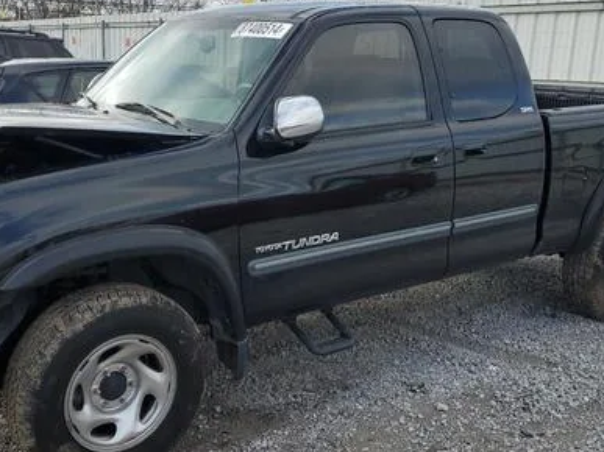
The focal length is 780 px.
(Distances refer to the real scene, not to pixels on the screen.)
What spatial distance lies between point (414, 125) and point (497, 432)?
63.2 inches

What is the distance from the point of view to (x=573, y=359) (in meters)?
4.77

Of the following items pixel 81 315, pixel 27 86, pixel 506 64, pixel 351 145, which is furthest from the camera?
pixel 27 86

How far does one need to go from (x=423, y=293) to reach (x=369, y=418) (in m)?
2.06

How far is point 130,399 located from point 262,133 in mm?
1291

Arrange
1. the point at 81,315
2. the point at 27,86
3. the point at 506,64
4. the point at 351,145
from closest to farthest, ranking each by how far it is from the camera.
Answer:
1. the point at 81,315
2. the point at 351,145
3. the point at 506,64
4. the point at 27,86

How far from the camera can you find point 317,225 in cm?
374

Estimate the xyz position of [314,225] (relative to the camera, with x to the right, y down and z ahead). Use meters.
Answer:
(0.06, 0.00, 3.73)

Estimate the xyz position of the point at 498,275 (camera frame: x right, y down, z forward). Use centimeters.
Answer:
(160, 40, 642)

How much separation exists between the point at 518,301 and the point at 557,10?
613 cm

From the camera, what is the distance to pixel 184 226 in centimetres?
329

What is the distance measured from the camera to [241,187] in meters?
3.46

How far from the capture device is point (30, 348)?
2974 mm

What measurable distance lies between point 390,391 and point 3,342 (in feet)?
6.88

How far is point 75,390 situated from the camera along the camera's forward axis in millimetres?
3111

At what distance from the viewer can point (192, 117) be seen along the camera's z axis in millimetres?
3686

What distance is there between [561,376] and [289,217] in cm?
199

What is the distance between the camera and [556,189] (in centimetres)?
483

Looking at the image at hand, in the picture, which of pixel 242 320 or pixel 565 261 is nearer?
pixel 242 320

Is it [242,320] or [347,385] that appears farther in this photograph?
[347,385]

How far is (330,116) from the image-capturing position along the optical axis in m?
3.83

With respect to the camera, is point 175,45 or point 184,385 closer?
point 184,385

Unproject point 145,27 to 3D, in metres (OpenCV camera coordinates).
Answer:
(-3.71, -4.73, 18.66)
